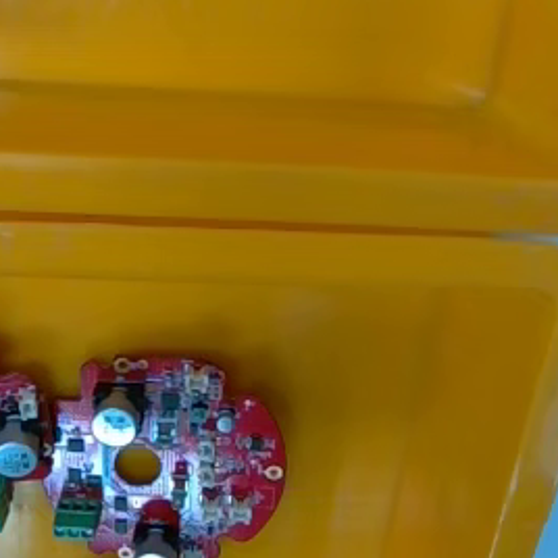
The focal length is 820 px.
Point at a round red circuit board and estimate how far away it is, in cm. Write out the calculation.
Location: (215, 465)
Edges: (56, 434), (282, 490)
Size in the image = √((282 − 56)² + (490 − 434)²) = 233 px
True size ≈ 8.5 cm
Depth = focal length × true size ÷ size in the image = 820 × 8.5 ÷ 233 = 29.9 cm
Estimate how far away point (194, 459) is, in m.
0.30
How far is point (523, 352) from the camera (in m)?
0.24
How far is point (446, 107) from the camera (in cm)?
26.5
